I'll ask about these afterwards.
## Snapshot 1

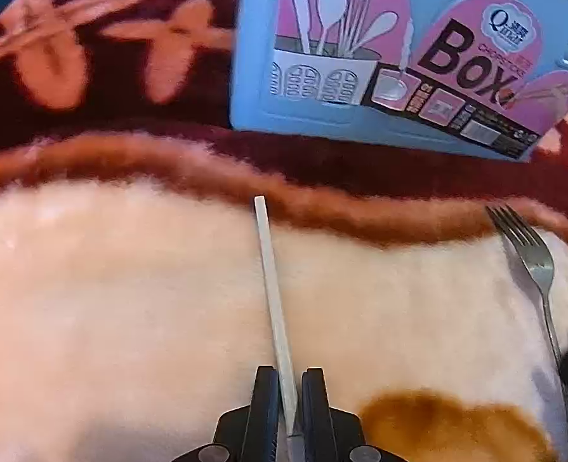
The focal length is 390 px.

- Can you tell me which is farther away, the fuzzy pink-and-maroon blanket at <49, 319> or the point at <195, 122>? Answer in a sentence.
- The farther one is the point at <195, 122>.
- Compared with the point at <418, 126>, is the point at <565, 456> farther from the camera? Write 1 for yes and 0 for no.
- 0
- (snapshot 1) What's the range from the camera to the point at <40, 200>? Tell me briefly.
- 5.6 in or so.
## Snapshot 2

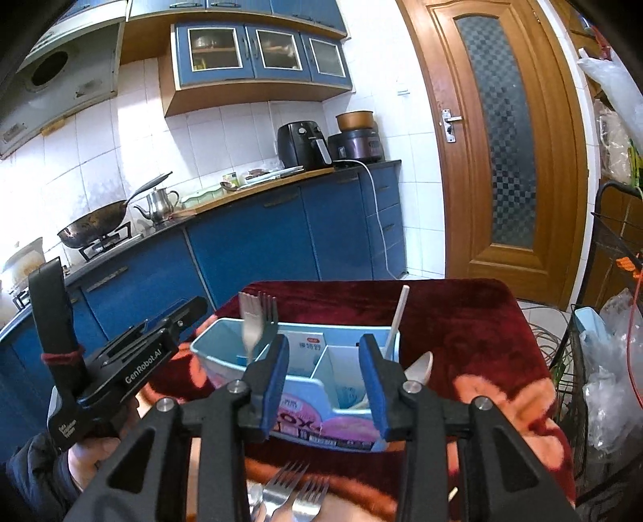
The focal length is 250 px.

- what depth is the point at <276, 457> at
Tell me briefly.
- 7.9 in or so.
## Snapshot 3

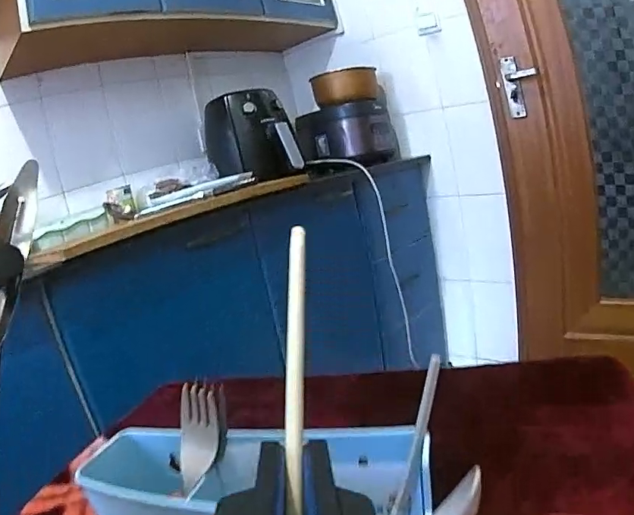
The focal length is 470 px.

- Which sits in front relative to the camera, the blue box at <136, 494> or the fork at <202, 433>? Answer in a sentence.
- That's the blue box.
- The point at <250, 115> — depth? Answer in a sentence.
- That's 49.0 in.
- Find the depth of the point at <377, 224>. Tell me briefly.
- Roughly 53.0 in.
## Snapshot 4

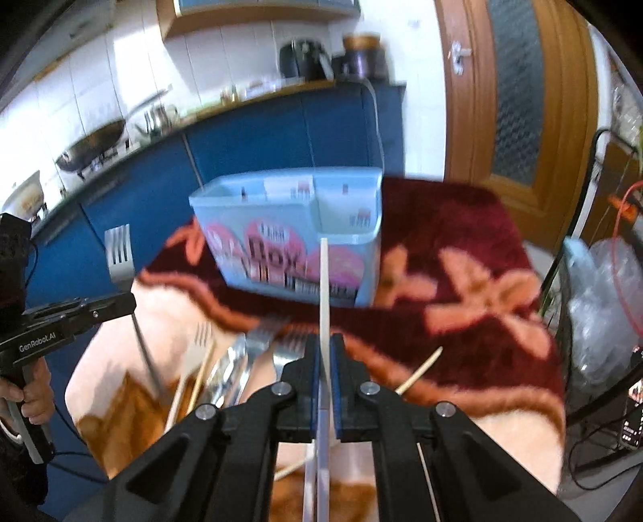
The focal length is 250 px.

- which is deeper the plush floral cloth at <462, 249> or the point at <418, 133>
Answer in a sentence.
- I'd go with the point at <418, 133>.
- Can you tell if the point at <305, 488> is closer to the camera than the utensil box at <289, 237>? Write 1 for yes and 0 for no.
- 1
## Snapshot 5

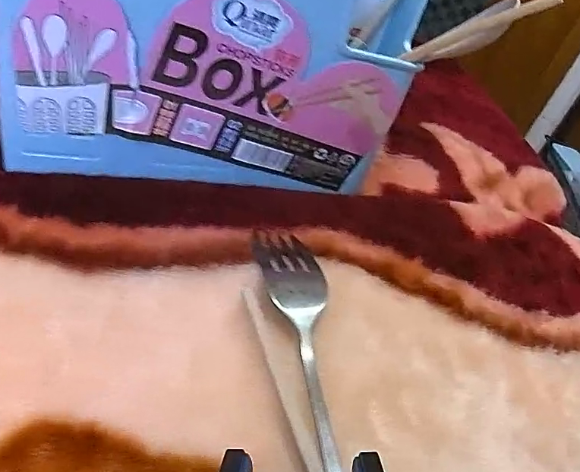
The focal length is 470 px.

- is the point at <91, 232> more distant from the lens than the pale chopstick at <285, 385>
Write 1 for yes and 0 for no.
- 1
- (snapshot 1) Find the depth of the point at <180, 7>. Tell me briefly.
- Looks like 9.2 in.
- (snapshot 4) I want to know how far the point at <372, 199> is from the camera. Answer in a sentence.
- It's roughly 8.5 in from the lens.
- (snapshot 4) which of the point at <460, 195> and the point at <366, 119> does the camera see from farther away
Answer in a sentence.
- The farther one is the point at <366, 119>.
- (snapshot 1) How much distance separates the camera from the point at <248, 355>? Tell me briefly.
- Depth: 4.9 in.
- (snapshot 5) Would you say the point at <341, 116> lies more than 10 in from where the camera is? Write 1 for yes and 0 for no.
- 0
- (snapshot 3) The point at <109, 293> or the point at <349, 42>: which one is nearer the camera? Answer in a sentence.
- The point at <109, 293> sits closer.
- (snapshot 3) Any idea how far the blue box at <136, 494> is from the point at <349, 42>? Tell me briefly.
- Approximately 65.9 in.
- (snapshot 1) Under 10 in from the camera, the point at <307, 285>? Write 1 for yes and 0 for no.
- 1
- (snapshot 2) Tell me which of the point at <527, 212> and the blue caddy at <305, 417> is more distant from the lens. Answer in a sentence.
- The point at <527, 212> lies farther out.
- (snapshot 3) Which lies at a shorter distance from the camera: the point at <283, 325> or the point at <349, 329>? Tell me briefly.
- Looks like the point at <283, 325>.
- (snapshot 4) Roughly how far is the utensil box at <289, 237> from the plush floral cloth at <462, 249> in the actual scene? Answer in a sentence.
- It comes to 8.3 in.
